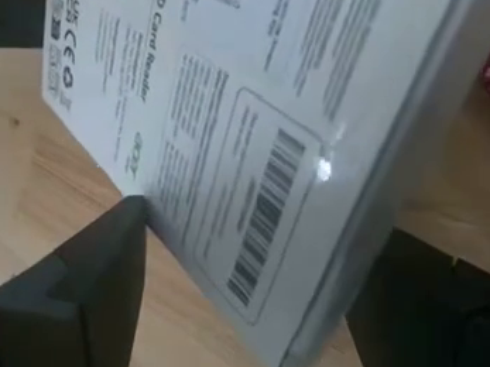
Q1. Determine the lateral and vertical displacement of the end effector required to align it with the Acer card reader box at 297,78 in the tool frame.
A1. Aligning the claw with the Acer card reader box at 297,78 in the end effector's frame takes 0.3 cm to the right and 4.1 cm up.

